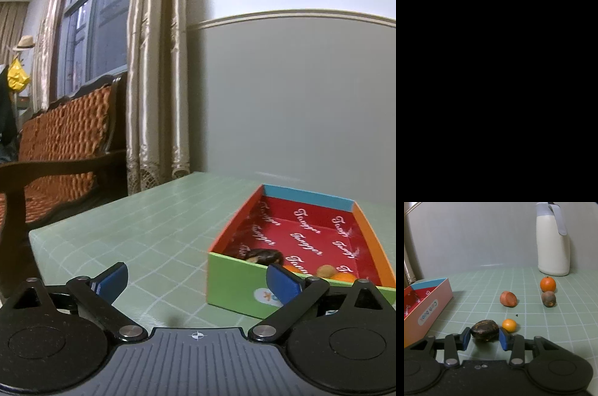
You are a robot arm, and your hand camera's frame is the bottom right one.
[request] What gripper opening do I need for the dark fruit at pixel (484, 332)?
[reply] Around 0.033 meters across.
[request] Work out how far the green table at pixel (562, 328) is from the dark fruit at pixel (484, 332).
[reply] Around 0.126 meters, point to point.
